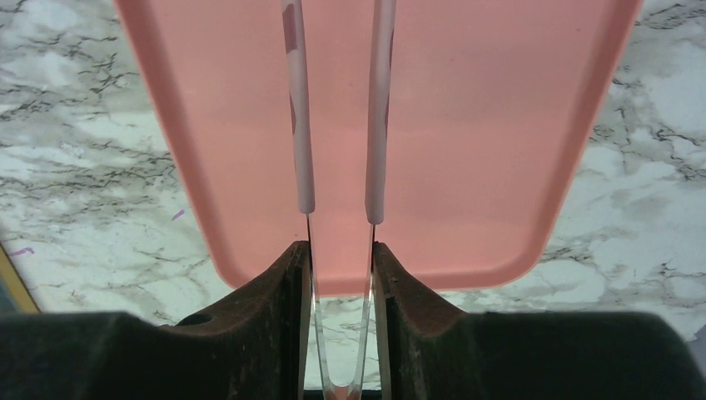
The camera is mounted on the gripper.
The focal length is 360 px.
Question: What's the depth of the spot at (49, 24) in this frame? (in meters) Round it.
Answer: 0.16

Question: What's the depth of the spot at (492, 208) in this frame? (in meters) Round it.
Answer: 0.23

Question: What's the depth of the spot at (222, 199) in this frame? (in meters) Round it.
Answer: 0.22

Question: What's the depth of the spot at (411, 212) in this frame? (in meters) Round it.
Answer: 0.23

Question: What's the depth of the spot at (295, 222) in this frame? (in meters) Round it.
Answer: 0.23

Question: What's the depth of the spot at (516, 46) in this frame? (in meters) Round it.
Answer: 0.17

